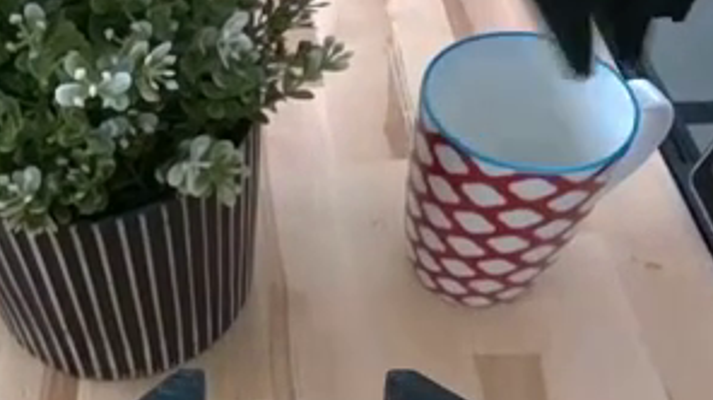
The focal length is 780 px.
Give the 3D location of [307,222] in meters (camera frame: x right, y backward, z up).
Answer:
(-0.027, -0.414, -0.012)

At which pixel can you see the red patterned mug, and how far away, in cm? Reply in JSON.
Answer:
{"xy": [514, 172], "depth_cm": 30.2}

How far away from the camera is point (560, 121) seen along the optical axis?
0.35 meters

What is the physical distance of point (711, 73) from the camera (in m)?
2.03

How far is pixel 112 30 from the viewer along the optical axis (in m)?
0.23

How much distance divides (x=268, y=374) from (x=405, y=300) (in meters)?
0.08

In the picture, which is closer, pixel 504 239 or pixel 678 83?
pixel 504 239

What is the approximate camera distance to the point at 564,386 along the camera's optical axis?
14.41 inches

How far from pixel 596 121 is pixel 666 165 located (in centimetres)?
15.4

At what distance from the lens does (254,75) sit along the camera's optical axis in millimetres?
249

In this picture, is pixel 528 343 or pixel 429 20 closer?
pixel 528 343

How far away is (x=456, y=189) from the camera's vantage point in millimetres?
324

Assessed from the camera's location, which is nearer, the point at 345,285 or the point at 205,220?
the point at 205,220

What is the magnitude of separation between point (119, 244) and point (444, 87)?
15.2 cm

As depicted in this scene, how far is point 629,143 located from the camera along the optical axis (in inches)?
12.62

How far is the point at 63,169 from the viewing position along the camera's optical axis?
0.23 meters

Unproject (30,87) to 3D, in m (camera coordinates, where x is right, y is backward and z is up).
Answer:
(-0.097, -0.223, 0.034)

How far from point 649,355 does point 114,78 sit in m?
0.29
